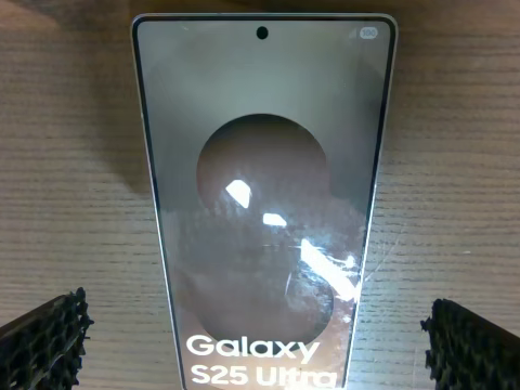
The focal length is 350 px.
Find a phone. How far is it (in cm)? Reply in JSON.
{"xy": [263, 85], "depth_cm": 10.7}
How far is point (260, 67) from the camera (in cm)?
10.4
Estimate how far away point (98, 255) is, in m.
0.144
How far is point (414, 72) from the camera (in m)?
0.114
